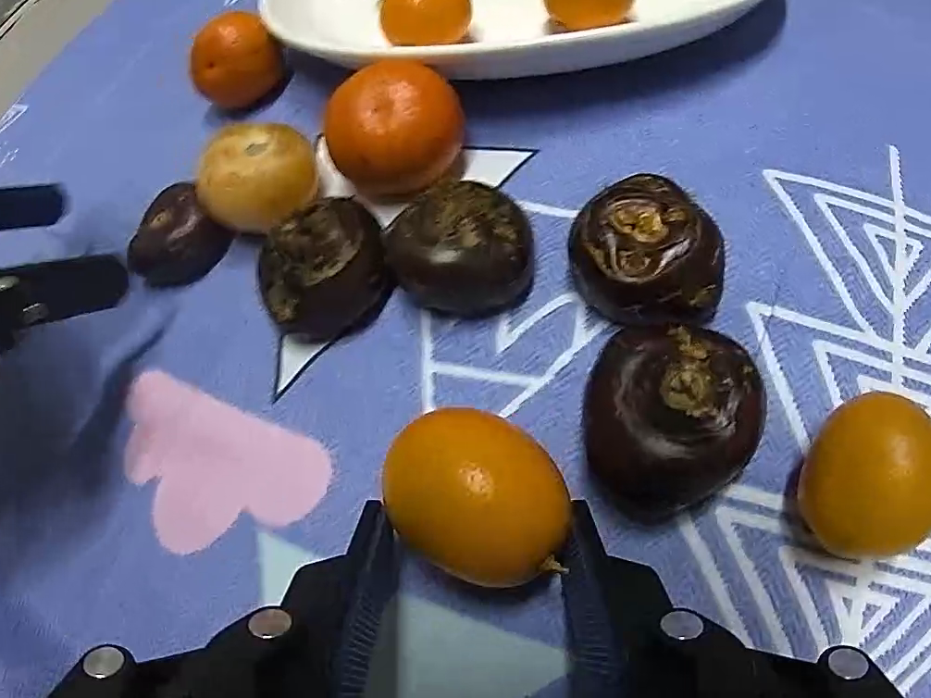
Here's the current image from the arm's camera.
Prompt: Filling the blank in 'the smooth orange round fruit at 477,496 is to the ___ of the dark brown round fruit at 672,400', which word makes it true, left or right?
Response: left

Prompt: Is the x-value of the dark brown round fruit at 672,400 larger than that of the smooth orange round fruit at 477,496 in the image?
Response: yes

